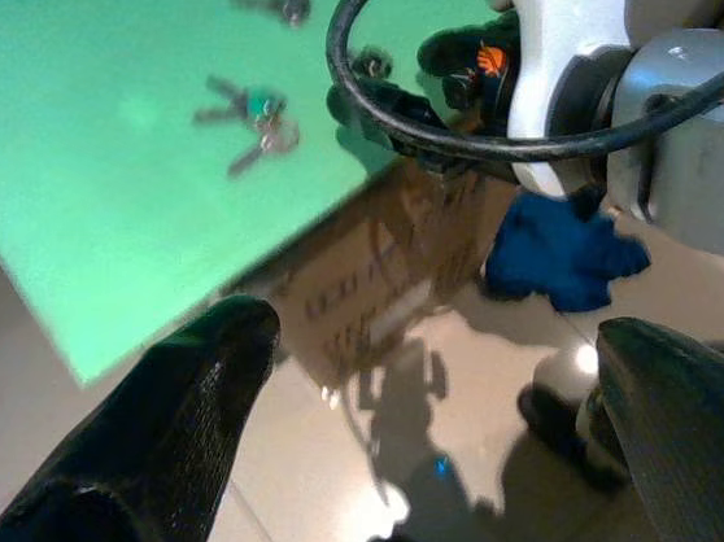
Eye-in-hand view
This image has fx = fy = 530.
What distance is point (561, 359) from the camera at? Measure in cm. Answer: 81cm.
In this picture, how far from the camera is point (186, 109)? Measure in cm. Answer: 32cm.
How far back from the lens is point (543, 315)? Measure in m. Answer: 0.84m.
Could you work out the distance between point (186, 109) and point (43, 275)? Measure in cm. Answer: 12cm.
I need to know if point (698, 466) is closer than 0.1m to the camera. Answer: Yes.
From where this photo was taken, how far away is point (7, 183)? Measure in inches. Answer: 12in.
